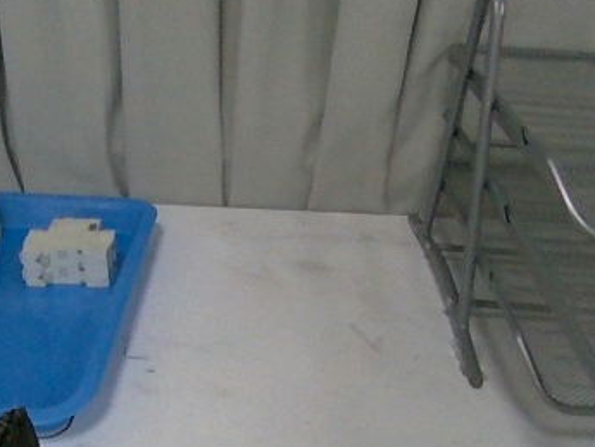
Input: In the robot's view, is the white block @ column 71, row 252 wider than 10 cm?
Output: no
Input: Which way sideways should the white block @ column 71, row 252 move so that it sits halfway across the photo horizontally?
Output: right
